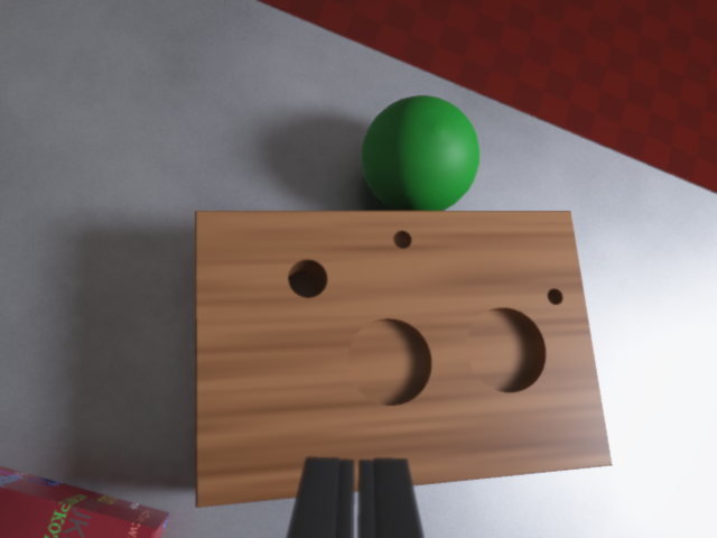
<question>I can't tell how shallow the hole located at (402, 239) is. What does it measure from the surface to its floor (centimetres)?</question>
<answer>0.4 centimetres.</answer>
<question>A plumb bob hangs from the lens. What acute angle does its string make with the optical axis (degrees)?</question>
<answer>18 degrees.</answer>
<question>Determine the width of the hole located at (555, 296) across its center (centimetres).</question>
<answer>0.5 centimetres.</answer>
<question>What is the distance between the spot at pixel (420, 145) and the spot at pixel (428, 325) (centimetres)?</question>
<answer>5.5 centimetres.</answer>
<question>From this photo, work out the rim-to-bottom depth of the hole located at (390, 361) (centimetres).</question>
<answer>0.4 centimetres.</answer>
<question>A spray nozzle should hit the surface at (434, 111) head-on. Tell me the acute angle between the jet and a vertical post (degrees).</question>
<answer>20 degrees.</answer>
